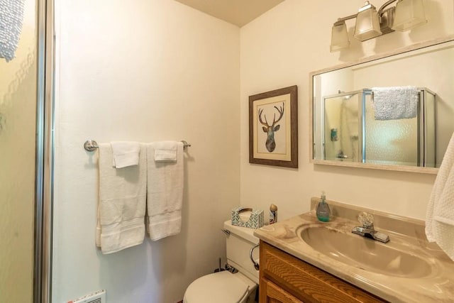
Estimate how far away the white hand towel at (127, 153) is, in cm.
124.2
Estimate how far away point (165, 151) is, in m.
1.397
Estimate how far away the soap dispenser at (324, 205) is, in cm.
120.2
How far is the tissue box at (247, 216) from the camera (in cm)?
154.0
